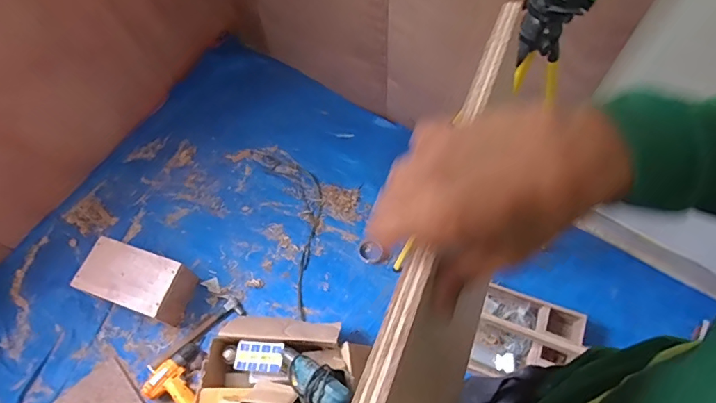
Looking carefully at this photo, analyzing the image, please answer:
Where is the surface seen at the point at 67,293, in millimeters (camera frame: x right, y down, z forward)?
(-937, 297, 1457)

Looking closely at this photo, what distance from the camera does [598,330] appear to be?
1322mm

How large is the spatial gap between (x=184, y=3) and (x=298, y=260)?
999mm

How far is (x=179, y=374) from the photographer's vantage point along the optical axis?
1330mm

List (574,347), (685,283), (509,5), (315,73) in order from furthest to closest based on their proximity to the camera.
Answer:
(315,73), (685,283), (574,347), (509,5)

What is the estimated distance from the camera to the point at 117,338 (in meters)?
1.409

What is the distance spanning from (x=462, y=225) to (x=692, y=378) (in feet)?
0.577

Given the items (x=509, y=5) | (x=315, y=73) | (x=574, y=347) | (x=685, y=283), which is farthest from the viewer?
(x=315, y=73)

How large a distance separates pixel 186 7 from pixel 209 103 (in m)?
0.340

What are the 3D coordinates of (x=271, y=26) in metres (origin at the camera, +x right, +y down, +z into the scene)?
(-0.322, -0.650, 1.683)

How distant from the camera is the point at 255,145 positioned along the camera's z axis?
1.685m

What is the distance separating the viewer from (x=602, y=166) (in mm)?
238

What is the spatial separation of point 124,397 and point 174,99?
104.9 cm

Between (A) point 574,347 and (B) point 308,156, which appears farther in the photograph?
(B) point 308,156

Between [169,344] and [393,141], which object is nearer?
[169,344]

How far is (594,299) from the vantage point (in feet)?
4.528

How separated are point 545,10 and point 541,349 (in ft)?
3.130

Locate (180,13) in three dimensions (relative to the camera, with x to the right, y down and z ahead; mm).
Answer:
(-638, -676, 1627)

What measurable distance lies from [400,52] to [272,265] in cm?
79.8

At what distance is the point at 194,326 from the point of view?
142.0 centimetres

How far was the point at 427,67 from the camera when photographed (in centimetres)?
138.0

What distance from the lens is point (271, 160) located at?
1.661m

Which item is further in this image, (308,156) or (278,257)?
(308,156)
